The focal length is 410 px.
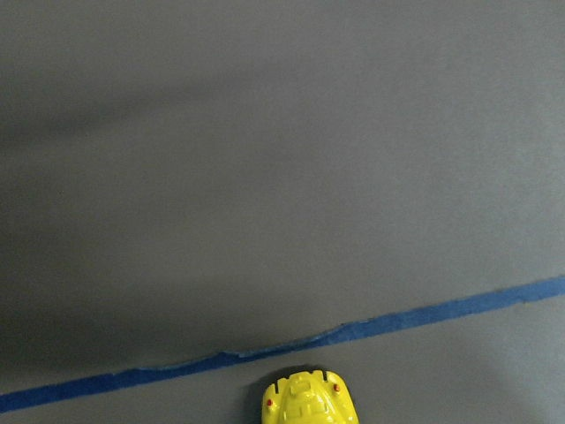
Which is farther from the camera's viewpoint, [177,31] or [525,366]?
[525,366]

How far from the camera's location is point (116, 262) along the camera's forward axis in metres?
0.203

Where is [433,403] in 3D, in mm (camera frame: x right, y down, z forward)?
(79, 102, 215)

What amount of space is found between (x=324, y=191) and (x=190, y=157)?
0.219ft

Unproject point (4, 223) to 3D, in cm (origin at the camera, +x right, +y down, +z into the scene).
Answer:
(-13.6, 0.6, 19.9)

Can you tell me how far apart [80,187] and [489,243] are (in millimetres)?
203

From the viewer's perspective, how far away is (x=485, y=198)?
0.659 feet

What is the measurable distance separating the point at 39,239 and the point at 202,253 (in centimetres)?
8.0

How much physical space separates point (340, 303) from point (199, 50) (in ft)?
0.459

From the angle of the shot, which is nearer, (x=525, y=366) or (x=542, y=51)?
(x=542, y=51)

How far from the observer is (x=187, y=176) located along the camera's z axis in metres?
0.198

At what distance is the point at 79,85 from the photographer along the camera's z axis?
0.190 metres

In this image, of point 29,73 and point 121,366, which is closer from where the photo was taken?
point 29,73

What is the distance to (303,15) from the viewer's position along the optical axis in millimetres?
188

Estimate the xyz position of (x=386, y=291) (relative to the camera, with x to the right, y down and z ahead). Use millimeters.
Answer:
(52, 41, 207)

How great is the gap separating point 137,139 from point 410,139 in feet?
0.429

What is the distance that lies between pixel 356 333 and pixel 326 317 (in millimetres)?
18

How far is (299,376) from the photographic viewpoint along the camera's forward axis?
0.200m

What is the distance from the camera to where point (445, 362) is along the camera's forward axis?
0.212m

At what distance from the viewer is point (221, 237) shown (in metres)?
0.202

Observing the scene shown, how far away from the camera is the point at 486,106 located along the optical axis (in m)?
0.195
